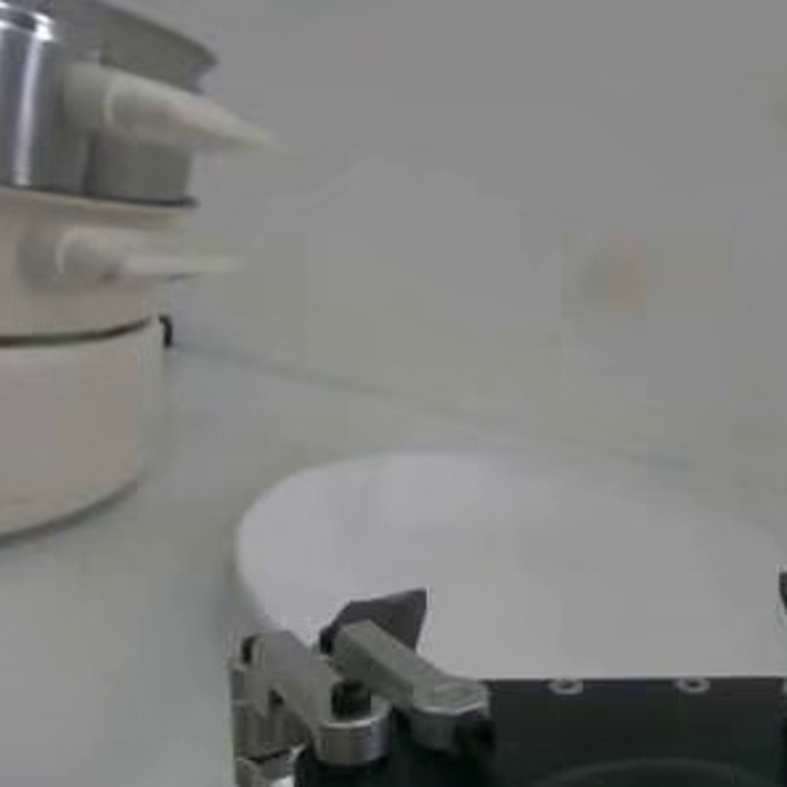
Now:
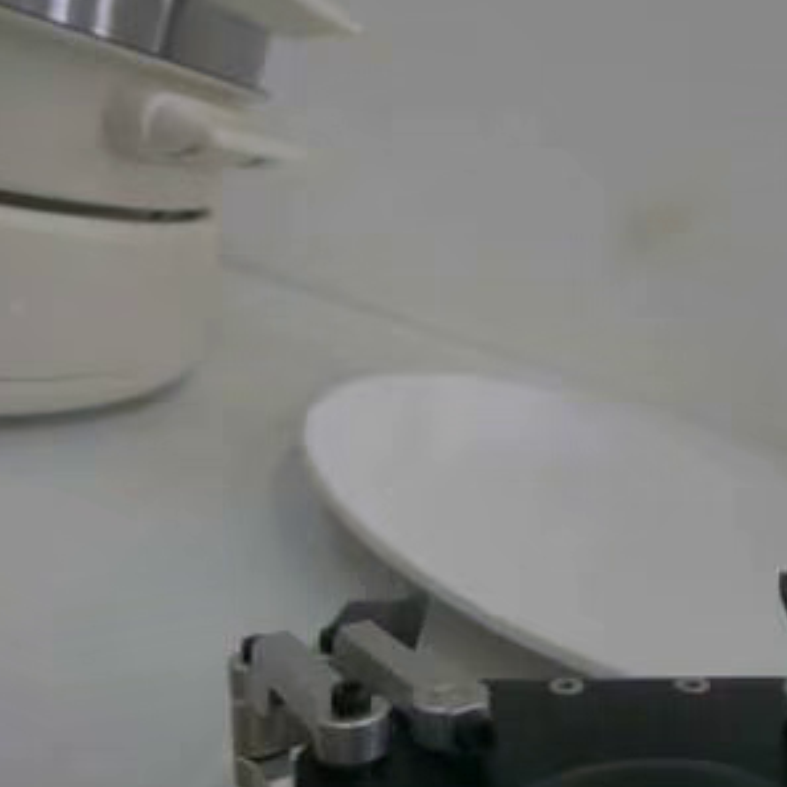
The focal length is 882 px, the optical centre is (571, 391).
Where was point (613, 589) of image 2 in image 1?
[554, 663]
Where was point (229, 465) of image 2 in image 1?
[176, 569]
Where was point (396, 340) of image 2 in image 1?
[362, 415]
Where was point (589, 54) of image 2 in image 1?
[529, 121]
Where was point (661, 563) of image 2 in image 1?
[608, 628]
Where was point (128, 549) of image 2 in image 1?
[64, 671]
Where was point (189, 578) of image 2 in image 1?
[122, 696]
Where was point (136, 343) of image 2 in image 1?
[79, 459]
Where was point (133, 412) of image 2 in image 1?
[85, 523]
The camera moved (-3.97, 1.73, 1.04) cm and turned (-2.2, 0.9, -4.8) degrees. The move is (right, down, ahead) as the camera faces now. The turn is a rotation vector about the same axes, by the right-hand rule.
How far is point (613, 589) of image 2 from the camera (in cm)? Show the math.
In image 1: (554, 663)
Lens distortion: small
Without the rotation = (554, 663) rotated by (2.2, -0.9, 4.8) degrees = (519, 624)
Disparity in x = 519 − 613 = -94 px
Pixels from centre = 519 − 571 = -52 px
Depth = (focal length × move right − pixels from centre × move ahead) ÷ disparity = (882 × (-3.97) − (-52) × 1.04) ÷ (-94) = (-3501.54 − (-54.08)) ÷ (-94) = -3447.46 ÷ (-94) = 36.7 cm
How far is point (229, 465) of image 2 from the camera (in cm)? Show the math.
In image 1: (176, 569)
Lens distortion: small
Without the rotation = (176, 569) rotated by (2.2, -0.9, 4.8) degrees = (150, 501)
Disparity in x = 150 − 229 = -79 px
Pixels from centre = 150 − 571 = -421 px
Depth = (focal length × move right − pixels from centre × move ahead) ÷ disparity = (882 × (-3.97) − (-421) × 1.04) ÷ (-79) = (-3501.54 − (-437.84)) ÷ (-79) = -3063.7 ÷ (-79) = 38.8 cm
